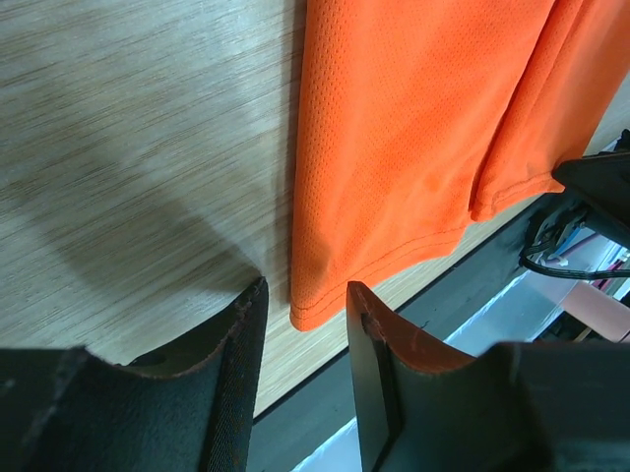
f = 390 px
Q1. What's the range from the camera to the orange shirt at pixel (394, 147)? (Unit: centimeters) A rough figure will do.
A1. 15

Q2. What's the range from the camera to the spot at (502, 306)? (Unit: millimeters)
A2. 423

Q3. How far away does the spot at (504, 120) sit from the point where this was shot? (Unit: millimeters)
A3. 188

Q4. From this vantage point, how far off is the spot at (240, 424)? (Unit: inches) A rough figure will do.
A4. 4

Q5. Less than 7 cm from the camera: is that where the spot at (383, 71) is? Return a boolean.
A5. False

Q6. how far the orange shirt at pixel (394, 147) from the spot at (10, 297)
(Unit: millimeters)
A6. 127

